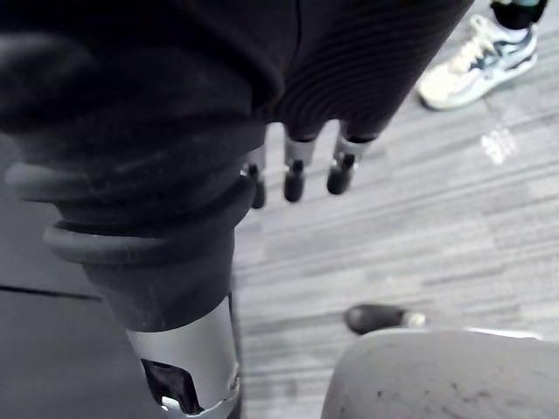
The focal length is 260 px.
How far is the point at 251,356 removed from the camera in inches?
23.36

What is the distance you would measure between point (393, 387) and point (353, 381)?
0.062ft

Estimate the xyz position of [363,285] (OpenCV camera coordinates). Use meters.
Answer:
(0.187, 0.137, 0.543)

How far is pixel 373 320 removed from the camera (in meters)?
0.506

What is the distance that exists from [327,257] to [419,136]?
0.333 metres

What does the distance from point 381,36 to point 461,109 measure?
65.5cm

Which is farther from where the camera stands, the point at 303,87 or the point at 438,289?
the point at 438,289

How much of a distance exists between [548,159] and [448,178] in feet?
0.544

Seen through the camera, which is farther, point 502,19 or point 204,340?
point 502,19

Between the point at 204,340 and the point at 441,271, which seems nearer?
the point at 204,340

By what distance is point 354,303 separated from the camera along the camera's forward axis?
0.542 m

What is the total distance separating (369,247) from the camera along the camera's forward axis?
1.828 ft

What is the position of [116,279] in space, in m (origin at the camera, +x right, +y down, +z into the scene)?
(-0.037, 0.014, 0.061)

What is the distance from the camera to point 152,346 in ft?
0.238

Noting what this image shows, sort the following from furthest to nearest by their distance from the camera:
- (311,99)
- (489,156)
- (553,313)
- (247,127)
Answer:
(489,156) > (553,313) > (311,99) > (247,127)

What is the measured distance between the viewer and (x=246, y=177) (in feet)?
0.242

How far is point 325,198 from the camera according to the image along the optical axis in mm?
620

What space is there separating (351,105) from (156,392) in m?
0.113

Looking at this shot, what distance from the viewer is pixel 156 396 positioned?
0.087 metres

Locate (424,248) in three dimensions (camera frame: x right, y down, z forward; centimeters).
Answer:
(29.8, 5.8, 51.9)

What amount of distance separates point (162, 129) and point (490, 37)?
687 mm

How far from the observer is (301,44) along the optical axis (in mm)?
62

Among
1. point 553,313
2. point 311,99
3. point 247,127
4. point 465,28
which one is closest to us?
point 247,127
